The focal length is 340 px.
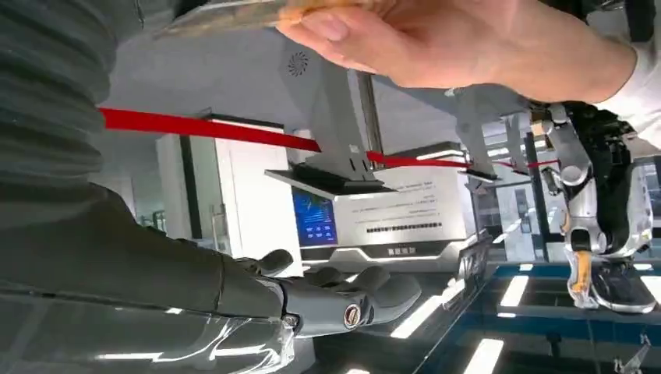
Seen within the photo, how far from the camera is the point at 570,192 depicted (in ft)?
4.53

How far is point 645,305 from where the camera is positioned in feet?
4.71
